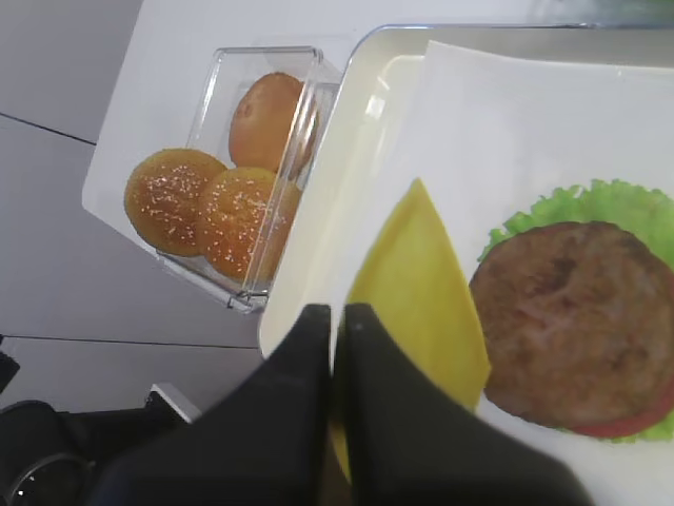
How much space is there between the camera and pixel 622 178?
0.259 m

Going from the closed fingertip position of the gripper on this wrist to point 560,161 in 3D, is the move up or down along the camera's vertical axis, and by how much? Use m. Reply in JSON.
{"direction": "up", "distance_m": 0.066}

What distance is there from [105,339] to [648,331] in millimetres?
1122

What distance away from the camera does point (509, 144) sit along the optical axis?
30.3 centimetres

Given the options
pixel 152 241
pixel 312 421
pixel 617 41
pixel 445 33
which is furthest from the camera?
pixel 152 241

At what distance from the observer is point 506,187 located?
0.299 meters

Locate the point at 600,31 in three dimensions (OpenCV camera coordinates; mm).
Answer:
(130, -103, 258)

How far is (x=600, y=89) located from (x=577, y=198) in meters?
0.070

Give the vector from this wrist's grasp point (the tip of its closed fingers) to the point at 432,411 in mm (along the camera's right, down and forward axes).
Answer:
(13, -1, -51)

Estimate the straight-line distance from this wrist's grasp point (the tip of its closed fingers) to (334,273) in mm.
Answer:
251

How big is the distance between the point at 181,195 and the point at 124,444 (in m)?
0.238

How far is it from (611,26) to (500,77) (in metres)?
0.071

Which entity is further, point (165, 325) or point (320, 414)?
point (165, 325)

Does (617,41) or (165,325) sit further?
(165,325)

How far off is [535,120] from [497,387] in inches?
6.02

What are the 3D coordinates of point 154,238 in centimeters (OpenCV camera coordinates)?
(-15.3, 0.1, 42.4)

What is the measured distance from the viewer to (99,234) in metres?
1.034

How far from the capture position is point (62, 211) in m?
0.975

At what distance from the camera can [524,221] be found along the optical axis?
10.24 inches

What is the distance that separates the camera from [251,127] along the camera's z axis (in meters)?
0.441

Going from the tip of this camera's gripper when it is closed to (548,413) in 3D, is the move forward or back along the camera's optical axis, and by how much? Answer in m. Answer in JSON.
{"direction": "forward", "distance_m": 0.095}

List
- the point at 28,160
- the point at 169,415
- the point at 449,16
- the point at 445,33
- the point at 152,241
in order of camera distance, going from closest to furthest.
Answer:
the point at 445,33
the point at 449,16
the point at 152,241
the point at 169,415
the point at 28,160

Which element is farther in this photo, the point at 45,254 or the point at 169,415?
the point at 45,254

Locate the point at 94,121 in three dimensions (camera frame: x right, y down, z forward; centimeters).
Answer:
(-45.9, -21.5, 96.8)

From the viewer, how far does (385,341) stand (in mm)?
97

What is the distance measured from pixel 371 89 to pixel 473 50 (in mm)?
82

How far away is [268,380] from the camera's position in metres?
0.082
